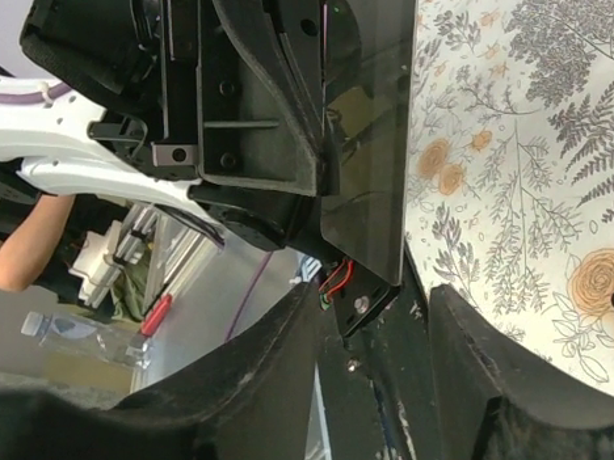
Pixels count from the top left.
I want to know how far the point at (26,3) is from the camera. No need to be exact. 0.68 m.
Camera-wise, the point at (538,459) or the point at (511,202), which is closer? The point at (538,459).
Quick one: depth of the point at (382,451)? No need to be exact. 0.39 m.
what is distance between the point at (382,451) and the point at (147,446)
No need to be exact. 0.37 m.
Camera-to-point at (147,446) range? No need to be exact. 0.05 m.
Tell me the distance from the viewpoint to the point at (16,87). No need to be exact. 0.46 m.
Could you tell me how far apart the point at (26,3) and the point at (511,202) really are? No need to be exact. 0.59 m.
